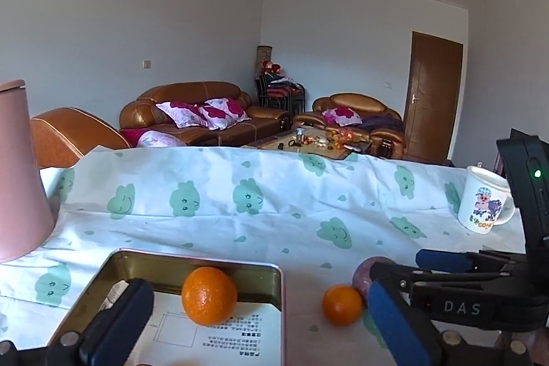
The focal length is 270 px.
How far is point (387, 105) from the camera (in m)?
3.790
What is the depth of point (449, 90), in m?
3.241
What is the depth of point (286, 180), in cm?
41.5
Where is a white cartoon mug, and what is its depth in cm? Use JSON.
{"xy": [488, 204], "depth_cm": 33.2}
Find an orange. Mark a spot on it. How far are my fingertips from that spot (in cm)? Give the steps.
Where the fingertips would meet: pixel (259, 276), depth ≈ 13.1 cm
Orange: pixel (209, 293), depth ≈ 19.2 cm
Forward = object depth - fingertip depth = 19.2 - 13.1 = 6.1 cm
Right of the fingertips ≈ -3.7 cm
Down from the fingertips ≈ 3.0 cm
Distance = √(forward² + right² + down²) = √(6.1² + (-3.7)² + 3.0²) = 7.7 cm
